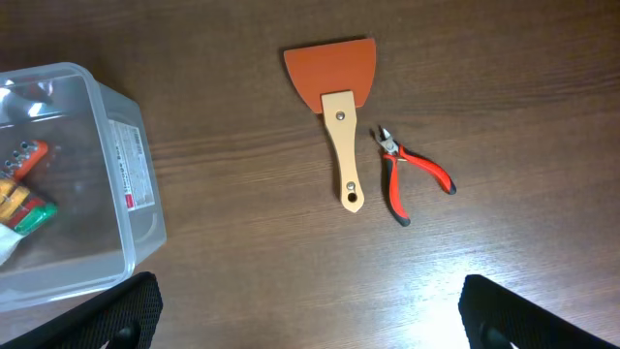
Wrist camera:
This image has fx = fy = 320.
Distance from the fingertips to the red-handled pliers: 11.0in.
To be level with the container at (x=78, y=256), the gripper must still advance 8.2in.
To center on the wooden handle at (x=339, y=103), the arm must translate right.
